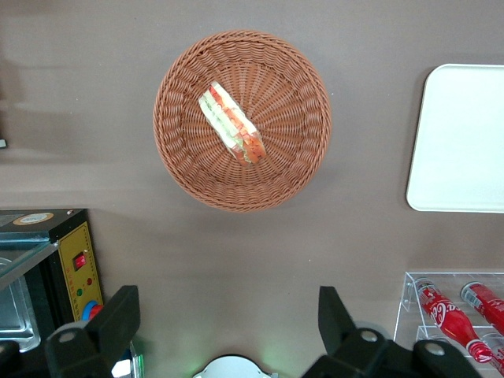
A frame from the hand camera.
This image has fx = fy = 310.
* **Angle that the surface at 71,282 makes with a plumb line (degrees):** 1 degree
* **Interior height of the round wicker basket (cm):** 5 cm
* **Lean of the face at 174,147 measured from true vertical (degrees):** 28 degrees
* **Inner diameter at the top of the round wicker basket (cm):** 27 cm
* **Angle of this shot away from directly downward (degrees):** 16 degrees
